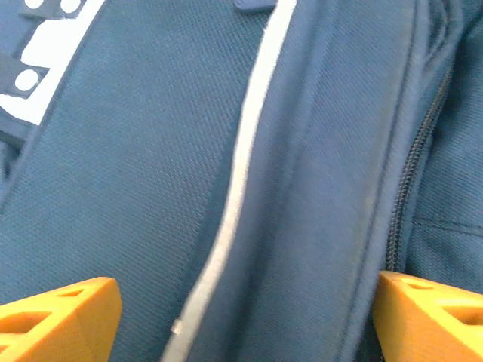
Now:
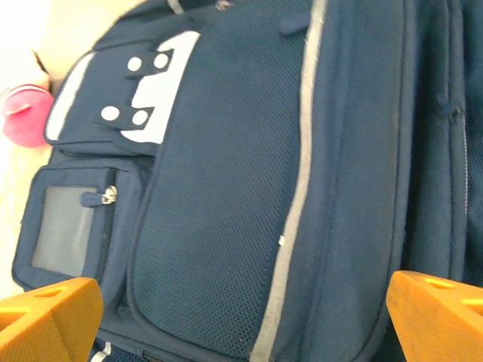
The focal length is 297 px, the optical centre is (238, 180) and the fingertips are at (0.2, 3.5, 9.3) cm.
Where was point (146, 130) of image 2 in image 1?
[29, 102]
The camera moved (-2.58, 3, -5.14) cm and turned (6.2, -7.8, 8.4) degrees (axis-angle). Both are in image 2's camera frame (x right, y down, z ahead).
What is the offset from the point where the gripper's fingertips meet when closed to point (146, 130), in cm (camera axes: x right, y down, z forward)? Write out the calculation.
Same point in image 1: (29, 102)
Lens distortion: small
With the camera's turn undone = (29, 102) rotated by (-6.2, 7.8, -8.4) degrees = (81, 166)
Disparity in x = 81 − 146 = -65 px
Pixels from centre = 81 − 238 = -157 px
Depth = (focal length × move right − pixels from centre × move ahead) ÷ disparity = (297 × (-2.58) − (-157) × (-5.14)) ÷ (-65) = (-766.26 − 806.98) ÷ (-65) = -1573.24 ÷ (-65) = 24.2 cm
Right of the camera = (x − centre x) × depth ÷ focal length = (146 − 238) × 24.2 ÷ 297 = -7.5 cm
Down from the camera = (y − centre y) × depth ÷ focal length = (130 − 180) × 24.2 ÷ 297 = -4.1 cm
From the fingertips = (right, down, depth) − fingertips = (-7.5, -4.1, 24.2) − (0.2, 3.5, 9.3) = (-7.7, -7.6, 14.9) cm
Would the fingertips close on that exact spot? no
